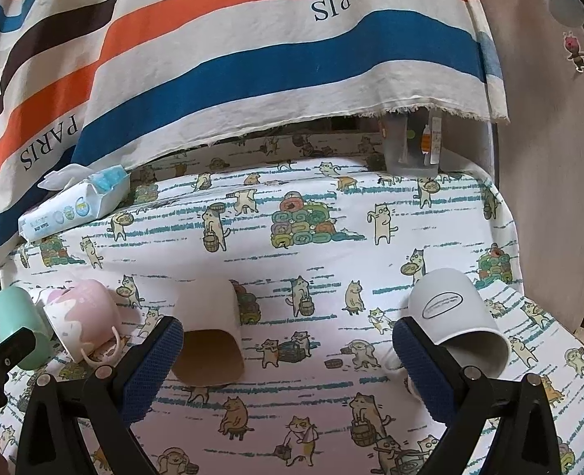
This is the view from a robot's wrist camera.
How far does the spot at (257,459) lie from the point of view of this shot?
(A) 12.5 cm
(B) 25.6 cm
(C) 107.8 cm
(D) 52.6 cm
A
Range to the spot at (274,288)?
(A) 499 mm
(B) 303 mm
B
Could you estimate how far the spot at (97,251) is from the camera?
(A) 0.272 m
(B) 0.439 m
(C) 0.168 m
A
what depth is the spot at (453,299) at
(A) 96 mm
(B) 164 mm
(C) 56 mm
B
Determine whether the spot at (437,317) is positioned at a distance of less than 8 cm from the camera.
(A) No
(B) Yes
A
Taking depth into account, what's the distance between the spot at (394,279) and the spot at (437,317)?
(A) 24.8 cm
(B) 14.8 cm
B
